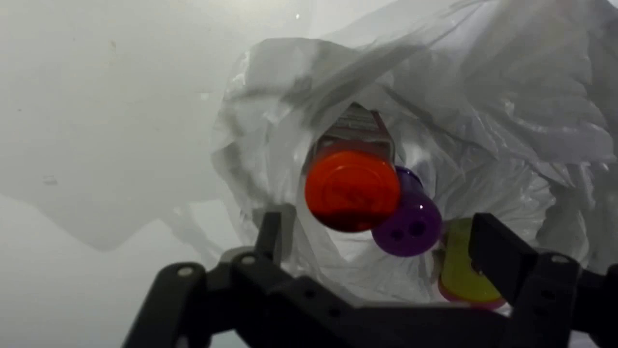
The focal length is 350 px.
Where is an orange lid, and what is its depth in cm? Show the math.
Location: (353, 182)
Edges: (305, 190), (399, 190)
Apparent span = 399 − 305 = 94 px
True span ≈ 4.4 cm
Depth = focal length × true span / apparent span = 350 × 4.4 / 94 = 16.4 cm
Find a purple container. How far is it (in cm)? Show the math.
Location: (406, 235)
Edges: (397, 255), (423, 189)
Apparent span = √((423 − 397)² + (255 − 189)²) = 71 px
True span ≈ 4.9 cm
Depth = focal length × true span / apparent span = 350 × 4.9 / 71 = 24.2 cm
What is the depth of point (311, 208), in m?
0.169
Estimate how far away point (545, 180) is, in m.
0.260
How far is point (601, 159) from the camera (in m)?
0.221
